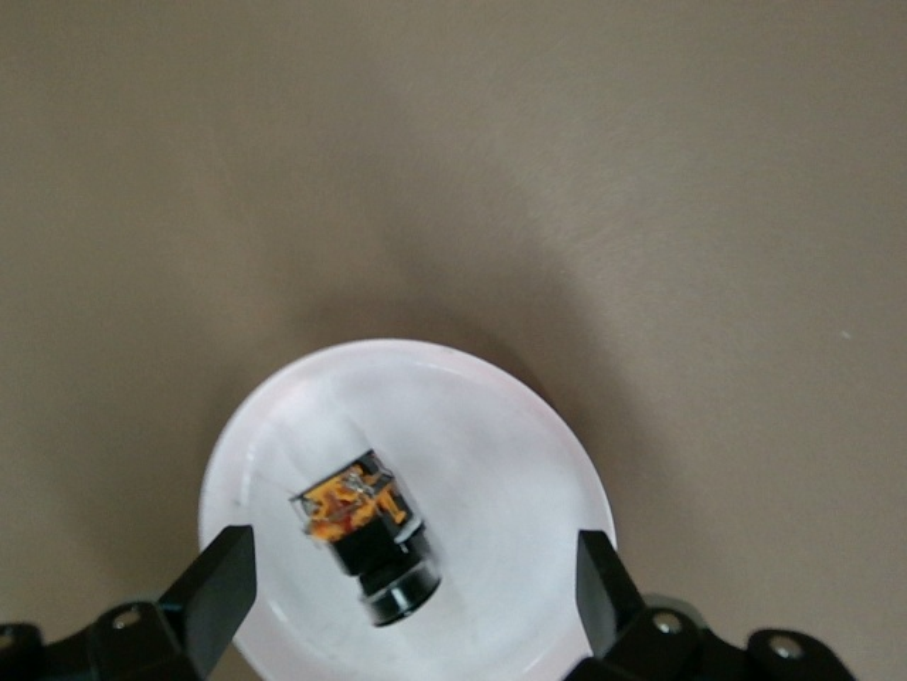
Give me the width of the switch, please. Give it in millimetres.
37

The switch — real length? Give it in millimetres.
65

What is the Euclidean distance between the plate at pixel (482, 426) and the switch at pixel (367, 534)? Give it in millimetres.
65

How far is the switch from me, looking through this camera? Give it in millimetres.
224

